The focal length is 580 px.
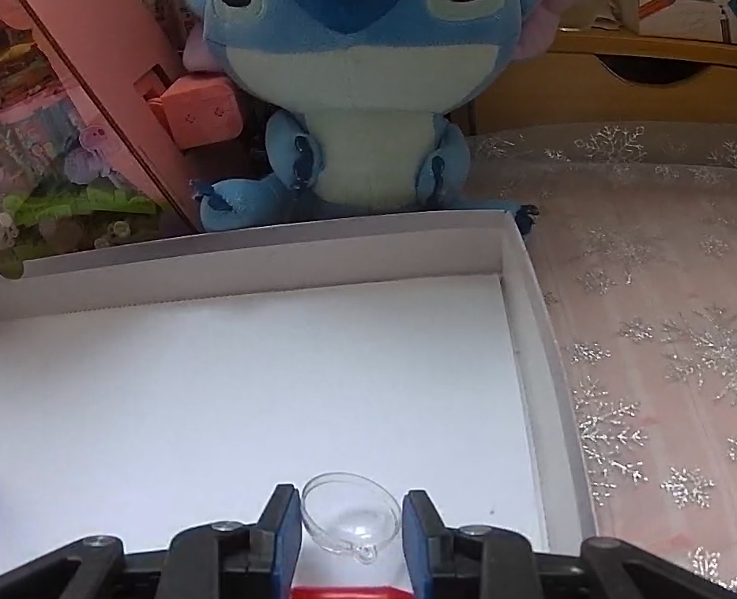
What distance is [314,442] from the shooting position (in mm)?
201

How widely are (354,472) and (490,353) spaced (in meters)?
0.073

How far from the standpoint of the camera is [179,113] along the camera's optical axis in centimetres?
28.5

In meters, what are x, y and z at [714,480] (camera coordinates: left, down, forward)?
(-0.117, 0.058, 0.166)

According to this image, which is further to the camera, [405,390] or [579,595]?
[405,390]

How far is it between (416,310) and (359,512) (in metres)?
0.101

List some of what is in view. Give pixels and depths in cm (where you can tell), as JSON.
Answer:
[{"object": "blue plush toy", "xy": [358, 31], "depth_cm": 21.9}, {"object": "clear plastic suction cup", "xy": [350, 517]}, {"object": "box", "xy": [525, 307], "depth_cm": 21.1}]

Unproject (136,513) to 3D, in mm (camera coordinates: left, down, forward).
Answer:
(80, 73, 183)

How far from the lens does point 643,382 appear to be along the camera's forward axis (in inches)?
8.06

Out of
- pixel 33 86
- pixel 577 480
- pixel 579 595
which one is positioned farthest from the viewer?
pixel 33 86

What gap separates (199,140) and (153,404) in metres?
0.144

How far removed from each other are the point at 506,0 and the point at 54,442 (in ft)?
0.889

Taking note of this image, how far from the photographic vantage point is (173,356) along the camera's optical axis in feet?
0.808

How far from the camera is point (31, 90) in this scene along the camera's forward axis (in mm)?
259

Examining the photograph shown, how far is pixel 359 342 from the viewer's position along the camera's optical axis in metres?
0.239

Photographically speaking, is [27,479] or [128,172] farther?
[128,172]

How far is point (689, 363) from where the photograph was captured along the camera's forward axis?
0.208 metres

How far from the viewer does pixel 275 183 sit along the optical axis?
0.270 metres
